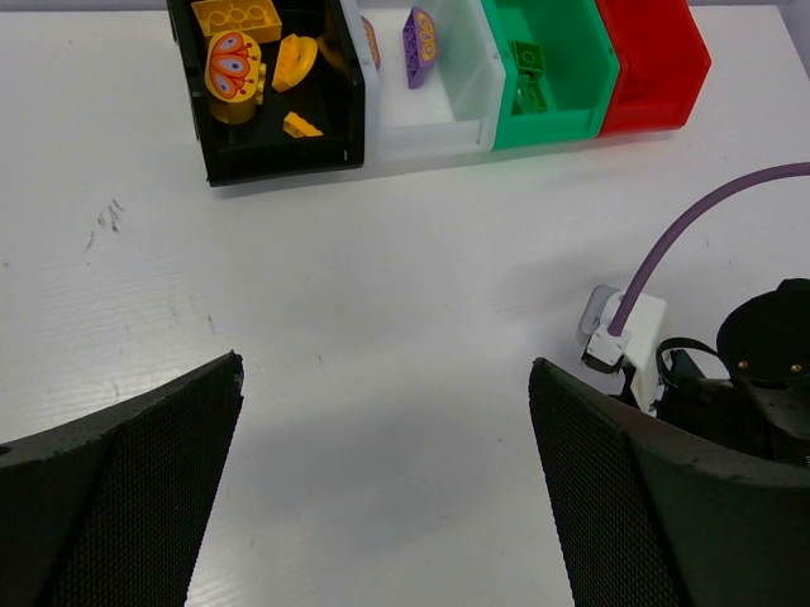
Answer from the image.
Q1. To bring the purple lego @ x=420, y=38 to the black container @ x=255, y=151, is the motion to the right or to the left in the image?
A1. left

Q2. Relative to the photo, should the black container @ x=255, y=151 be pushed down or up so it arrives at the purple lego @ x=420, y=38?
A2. up

